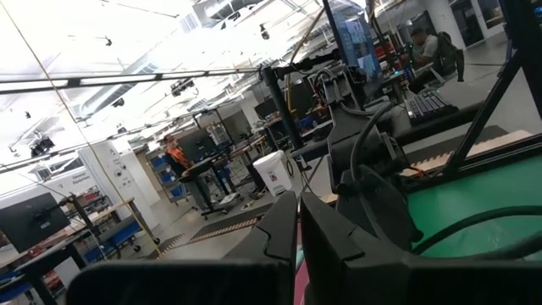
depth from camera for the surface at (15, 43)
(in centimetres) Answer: Estimated at 289.4 cm.
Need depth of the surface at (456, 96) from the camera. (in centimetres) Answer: 116.5 cm or so.
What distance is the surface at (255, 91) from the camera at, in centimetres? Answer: It's about 546.3 cm away.
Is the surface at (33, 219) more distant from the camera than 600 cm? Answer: no
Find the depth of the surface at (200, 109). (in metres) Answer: Roughly 5.452 m.
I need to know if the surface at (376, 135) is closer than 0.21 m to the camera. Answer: no
